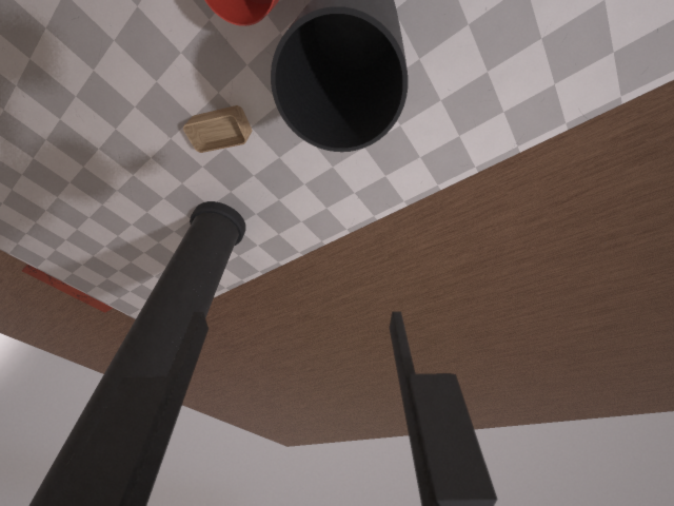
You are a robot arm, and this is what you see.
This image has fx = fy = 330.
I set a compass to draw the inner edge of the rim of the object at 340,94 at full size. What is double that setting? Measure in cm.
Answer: About 8.8 cm.
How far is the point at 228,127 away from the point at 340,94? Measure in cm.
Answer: About 18.6 cm.
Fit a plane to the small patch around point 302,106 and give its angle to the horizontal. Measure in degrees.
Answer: About 89°.
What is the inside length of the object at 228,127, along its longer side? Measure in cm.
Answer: About 7.2 cm.
